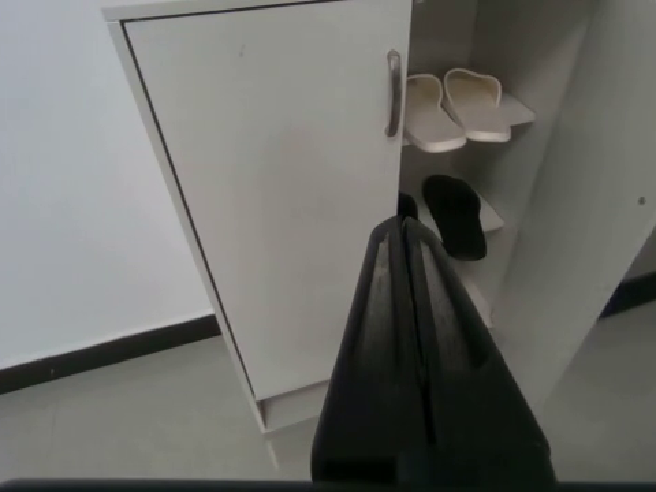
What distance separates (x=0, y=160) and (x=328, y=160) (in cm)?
48.5

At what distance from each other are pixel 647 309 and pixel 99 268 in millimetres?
1181

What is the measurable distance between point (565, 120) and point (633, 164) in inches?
4.41

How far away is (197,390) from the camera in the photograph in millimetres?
922

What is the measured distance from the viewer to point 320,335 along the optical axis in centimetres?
67.4

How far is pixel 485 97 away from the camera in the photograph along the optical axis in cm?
59.0

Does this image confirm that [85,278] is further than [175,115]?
Yes

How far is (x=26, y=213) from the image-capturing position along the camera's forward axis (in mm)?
711

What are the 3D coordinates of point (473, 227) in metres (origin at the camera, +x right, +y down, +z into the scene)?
(0.238, -0.030, 0.716)

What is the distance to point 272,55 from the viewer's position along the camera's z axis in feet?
1.24

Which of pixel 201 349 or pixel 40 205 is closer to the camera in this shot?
pixel 40 205

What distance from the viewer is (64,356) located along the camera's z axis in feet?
3.02

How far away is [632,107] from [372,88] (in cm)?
29.3

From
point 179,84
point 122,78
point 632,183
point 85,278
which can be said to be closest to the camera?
point 179,84

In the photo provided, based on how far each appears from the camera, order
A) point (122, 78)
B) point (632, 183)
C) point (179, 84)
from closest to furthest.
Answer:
point (179, 84)
point (632, 183)
point (122, 78)

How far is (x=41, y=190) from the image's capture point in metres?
0.69

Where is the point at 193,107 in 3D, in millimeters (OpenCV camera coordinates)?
(-111, -116, 385)

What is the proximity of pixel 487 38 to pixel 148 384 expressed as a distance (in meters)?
0.89

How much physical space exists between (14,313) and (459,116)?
815mm

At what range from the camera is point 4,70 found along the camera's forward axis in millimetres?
582

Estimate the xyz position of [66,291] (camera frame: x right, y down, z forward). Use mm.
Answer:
(-458, 81, 826)

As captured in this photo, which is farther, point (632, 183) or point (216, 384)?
point (216, 384)

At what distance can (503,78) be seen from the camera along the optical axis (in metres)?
0.65
